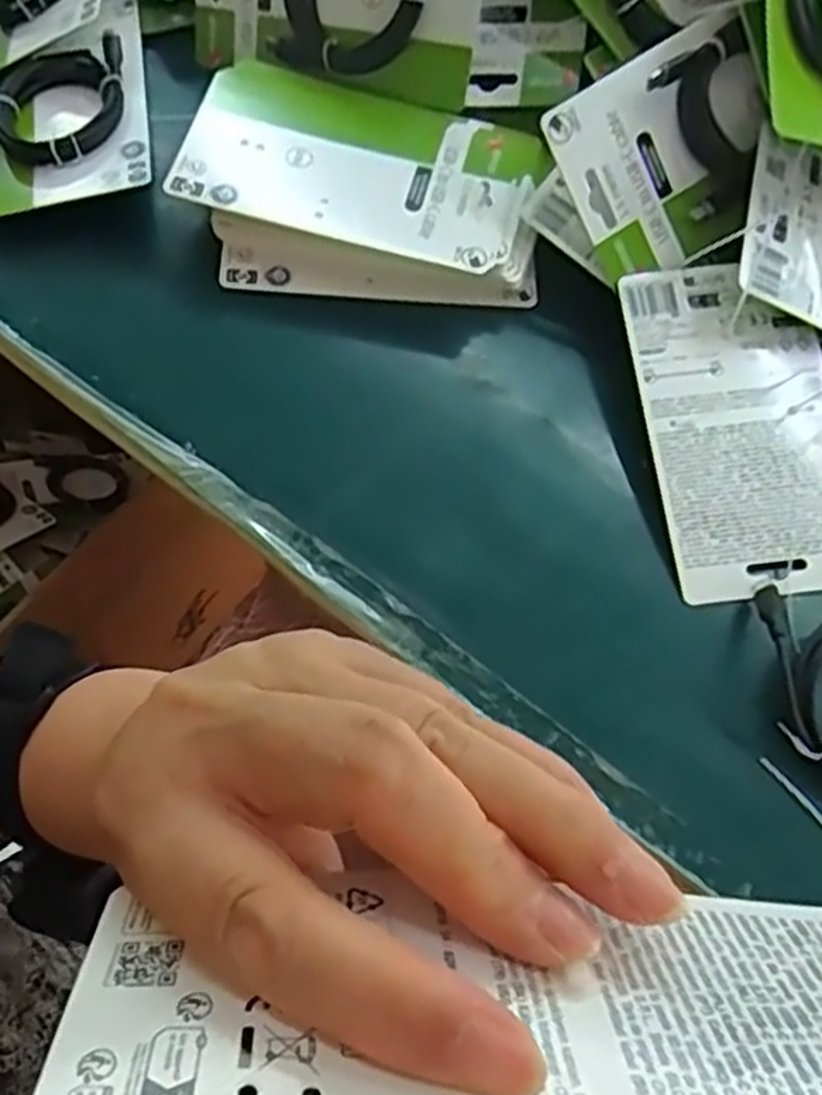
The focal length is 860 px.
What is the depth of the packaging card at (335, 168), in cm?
48.8
